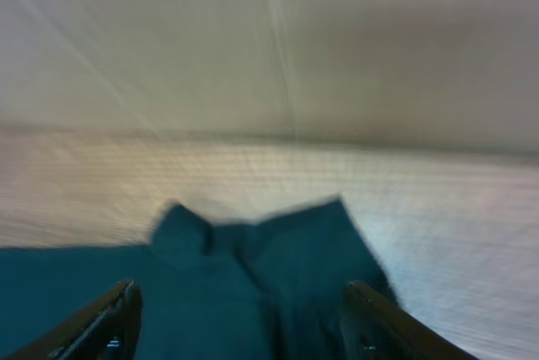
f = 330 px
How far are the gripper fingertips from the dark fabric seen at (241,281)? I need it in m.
0.157

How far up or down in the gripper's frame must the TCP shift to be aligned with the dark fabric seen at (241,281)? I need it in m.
0.102 down

